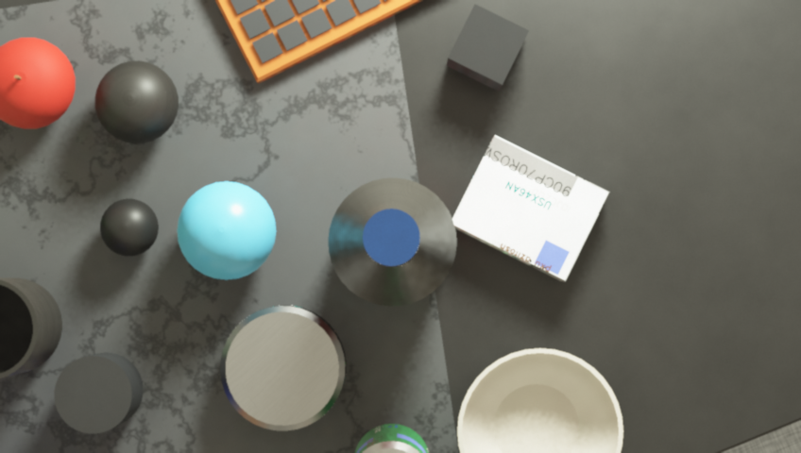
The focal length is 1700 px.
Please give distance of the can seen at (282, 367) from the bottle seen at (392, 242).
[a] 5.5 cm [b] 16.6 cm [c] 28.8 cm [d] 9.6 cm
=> c
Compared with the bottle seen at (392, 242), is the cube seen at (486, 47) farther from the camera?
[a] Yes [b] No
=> a
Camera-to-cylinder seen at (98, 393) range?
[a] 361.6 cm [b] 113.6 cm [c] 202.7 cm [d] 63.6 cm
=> b
